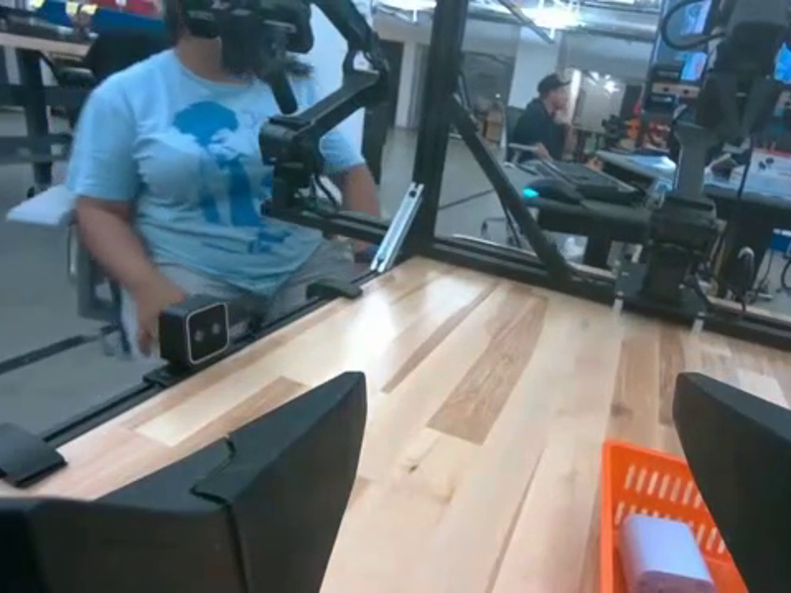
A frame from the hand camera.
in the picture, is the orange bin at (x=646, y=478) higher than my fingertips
no
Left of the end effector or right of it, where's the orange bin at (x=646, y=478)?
right
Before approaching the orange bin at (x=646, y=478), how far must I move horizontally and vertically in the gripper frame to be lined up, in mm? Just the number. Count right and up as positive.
(95, -157)
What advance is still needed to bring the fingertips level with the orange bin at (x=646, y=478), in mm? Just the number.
166
